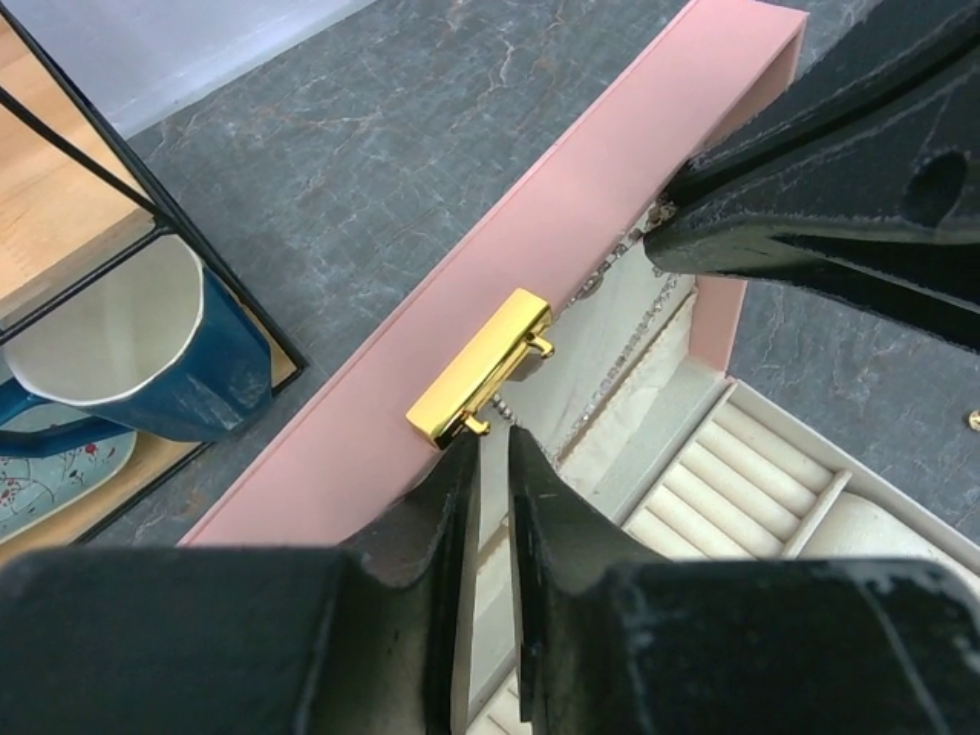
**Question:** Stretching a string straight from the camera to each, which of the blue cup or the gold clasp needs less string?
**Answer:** the gold clasp

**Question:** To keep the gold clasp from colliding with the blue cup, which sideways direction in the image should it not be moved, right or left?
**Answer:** left

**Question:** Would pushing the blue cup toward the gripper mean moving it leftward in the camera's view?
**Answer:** no

